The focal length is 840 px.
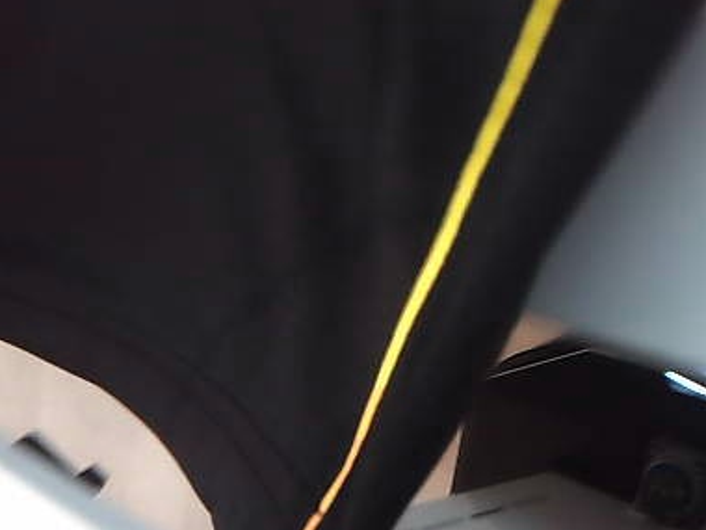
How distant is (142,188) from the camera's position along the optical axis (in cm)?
28.6

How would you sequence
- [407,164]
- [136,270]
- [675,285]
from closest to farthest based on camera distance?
[675,285]
[407,164]
[136,270]

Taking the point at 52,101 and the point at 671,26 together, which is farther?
the point at 52,101

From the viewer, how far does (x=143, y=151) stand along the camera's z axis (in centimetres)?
28.5

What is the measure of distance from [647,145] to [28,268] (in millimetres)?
224

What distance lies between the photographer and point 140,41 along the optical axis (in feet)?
0.928

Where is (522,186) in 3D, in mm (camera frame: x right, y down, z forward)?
(40, -19, 198)

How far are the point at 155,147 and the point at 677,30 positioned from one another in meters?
0.168

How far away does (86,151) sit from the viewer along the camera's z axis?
29.9cm

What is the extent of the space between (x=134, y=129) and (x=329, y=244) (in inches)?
3.44

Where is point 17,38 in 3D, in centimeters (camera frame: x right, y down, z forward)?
(-11.8, -8.0, 31.5)

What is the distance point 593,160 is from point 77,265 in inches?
7.36

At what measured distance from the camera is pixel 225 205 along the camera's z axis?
266 millimetres

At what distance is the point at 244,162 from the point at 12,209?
0.356 feet

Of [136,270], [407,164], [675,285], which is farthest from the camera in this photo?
[136,270]

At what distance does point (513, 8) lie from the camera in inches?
8.17

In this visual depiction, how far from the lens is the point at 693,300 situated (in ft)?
0.579

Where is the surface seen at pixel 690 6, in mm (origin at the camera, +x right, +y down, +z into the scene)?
(74, -56, 182)

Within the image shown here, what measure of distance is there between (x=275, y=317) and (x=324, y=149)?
51 millimetres

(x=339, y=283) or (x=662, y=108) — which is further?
(x=339, y=283)

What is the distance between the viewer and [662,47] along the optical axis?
0.609 ft

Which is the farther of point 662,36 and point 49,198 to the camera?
point 49,198

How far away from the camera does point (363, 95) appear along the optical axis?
234mm
